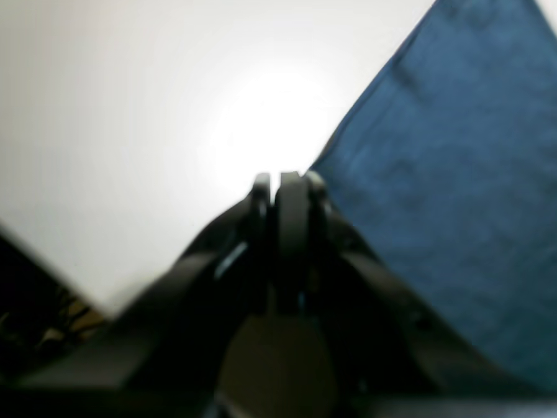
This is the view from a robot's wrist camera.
<question>whats closer to the camera the surface at (417, 222) or the surface at (540, 182)</question>
<answer>the surface at (417, 222)</answer>
<question>dist the surface at (174, 50) to the surface at (533, 158)? A rough figure will do.</question>
<answer>12 in</answer>
<question>What distance separates the surface at (174, 50) from the camera? A rough figure will do.</question>
<answer>8 in</answer>
